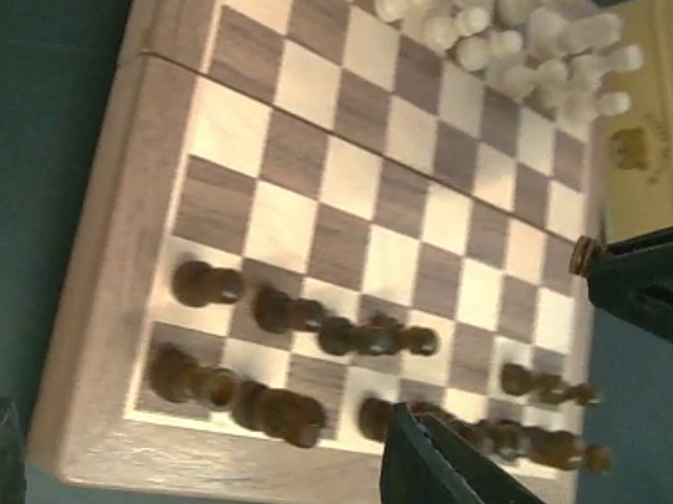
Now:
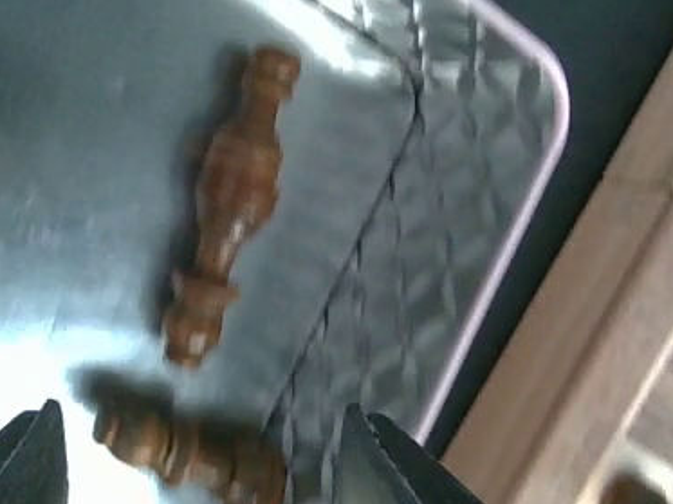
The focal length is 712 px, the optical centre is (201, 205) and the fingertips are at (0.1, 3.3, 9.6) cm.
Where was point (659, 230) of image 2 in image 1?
[142, 82]
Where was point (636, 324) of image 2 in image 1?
[147, 150]
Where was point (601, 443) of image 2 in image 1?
[154, 244]
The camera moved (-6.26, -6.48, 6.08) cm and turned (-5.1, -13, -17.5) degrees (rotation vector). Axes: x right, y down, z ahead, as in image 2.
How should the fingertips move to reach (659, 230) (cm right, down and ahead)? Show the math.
Match in image 1: (142, 82)
Lens distortion: small
Without the rotation = (142, 82) rotated by (5.1, 13, 17.5) degrees = (354, 27)
Shift in x = 354 − 659 = -305 px
Pixels from centre = 354 − 201 = 153 px
Depth = (focal length × move right − pixels from centre × move ahead) ÷ shift = (712 × (-6.26) − 153 × 6.08) ÷ (-305) = (-4457.12 − 930.24) ÷ (-305) = -5387.36 ÷ (-305) = 17.7 cm
Right of the camera = (x − centre x) × depth ÷ focal length = (659 − 201) × 17.7 ÷ 712 = 11.4 cm
Down from the camera = (y − centre y) × depth ÷ focal length = (230 − 205) × 17.7 ÷ 712 = 0.6 cm
Offset = (right, down, depth) − fingertips = (11.4, 0.6, 17.7) − (0.1, 3.3, 9.6) = (11.3, -2.7, 8.1) cm
Would closing now pinch that exact spot? no
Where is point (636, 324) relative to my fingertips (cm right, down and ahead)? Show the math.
Match in image 1: (147, 150)
Lens distortion: small
Without the rotation = (147, 150) rotated by (5.1, 13, 17.5) degrees = (337, 96)
Shift in x = 337 − 636 = -299 px
Pixels from centre = 337 − 201 = 136 px
Depth = (focal length × move right − pixels from centre × move ahead) ÷ shift = (712 × (-6.26) − 136 × 6.08) ÷ (-299) = (-4457.12 − 826.88) ÷ (-299) = -5284 ÷ (-299) = 17.7 cm
Right of the camera = (x − centre x) × depth ÷ focal length = (636 − 201) × 17.7 ÷ 712 = 10.8 cm
Down from the camera = (y − centre y) × depth ÷ focal length = (324 − 205) × 17.7 ÷ 712 = 3.0 cm
Offset = (right, down, depth) − fingertips = (10.8, 3.0, 17.7) − (0.1, 3.3, 9.6) = (10.7, -0.3, 8.1) cm
Would closing now pinch that exact spot? no
